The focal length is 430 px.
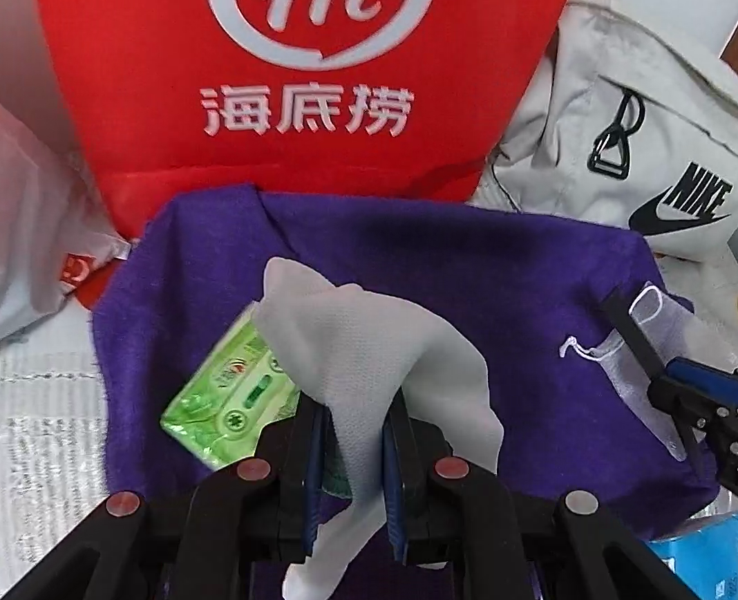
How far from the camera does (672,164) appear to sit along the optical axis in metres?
0.244

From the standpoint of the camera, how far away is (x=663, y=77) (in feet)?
0.698

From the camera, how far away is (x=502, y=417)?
0.721ft

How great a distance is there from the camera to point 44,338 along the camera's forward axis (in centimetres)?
18.3

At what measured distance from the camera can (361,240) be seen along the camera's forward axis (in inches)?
9.38

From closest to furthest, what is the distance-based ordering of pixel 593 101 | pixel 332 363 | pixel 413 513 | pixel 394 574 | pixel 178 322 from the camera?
1. pixel 413 513
2. pixel 332 363
3. pixel 394 574
4. pixel 178 322
5. pixel 593 101

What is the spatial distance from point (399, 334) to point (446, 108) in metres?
0.136

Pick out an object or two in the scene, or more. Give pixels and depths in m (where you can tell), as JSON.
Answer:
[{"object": "blue pack", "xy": [702, 560]}, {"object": "white glove", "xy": [363, 352], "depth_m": 0.099}, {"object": "sheer drawstring pouch", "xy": [627, 372], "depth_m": 0.247}, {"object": "cream Nike bag", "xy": [654, 159], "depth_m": 0.243}, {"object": "green tissue pack", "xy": [232, 408], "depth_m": 0.166}, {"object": "purple towel", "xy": [426, 283], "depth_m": 0.250}]

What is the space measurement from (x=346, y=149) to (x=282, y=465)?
6.47 inches

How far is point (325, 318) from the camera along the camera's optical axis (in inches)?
3.88

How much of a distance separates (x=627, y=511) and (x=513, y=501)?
19.5 cm

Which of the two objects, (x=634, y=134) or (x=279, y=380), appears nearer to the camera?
(x=279, y=380)

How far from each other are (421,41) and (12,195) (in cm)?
19.9

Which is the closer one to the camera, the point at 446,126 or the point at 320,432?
the point at 320,432

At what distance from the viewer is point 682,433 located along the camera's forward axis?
7.31 inches

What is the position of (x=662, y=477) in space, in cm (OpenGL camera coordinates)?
(19.4, -11.9, -21.3)

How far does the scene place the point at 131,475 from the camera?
13.7cm

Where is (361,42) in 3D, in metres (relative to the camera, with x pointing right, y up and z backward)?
(-0.002, 0.103, -0.148)
